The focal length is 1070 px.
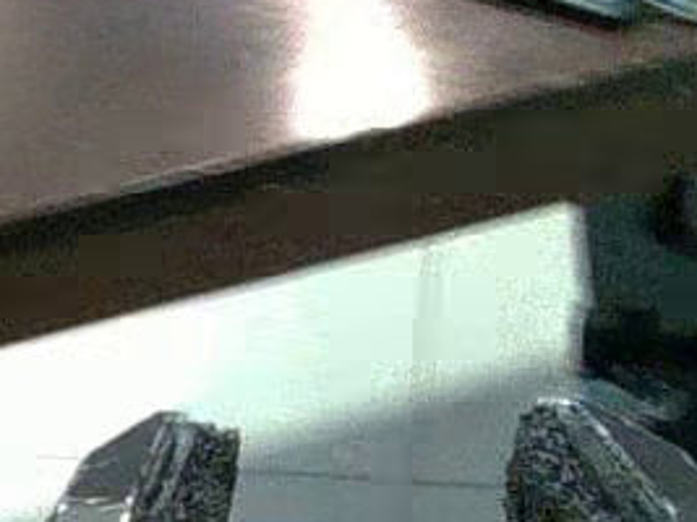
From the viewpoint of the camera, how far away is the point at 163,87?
1.379 ft

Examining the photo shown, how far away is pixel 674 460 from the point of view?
0.09 meters

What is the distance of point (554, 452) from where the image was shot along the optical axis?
96mm

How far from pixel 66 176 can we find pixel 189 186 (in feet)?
0.15

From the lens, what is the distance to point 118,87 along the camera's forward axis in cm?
42.4

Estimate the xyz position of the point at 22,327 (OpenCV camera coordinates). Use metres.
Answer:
(-0.119, 0.024, 0.380)

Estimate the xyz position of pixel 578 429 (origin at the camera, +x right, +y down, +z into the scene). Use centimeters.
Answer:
(2.0, 1.5, 9.6)

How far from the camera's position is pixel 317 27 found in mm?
444

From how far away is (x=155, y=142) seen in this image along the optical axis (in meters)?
0.39

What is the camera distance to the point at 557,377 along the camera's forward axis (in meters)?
1.20

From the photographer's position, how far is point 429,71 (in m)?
0.41

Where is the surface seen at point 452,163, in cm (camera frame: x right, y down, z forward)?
(3.7, -3.5, 39.3)

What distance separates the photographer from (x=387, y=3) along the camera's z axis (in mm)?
454
